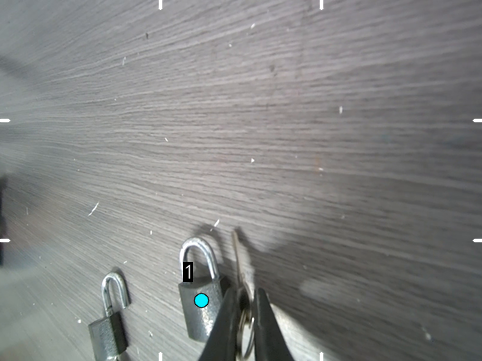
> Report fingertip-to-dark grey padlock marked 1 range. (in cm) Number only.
2.7
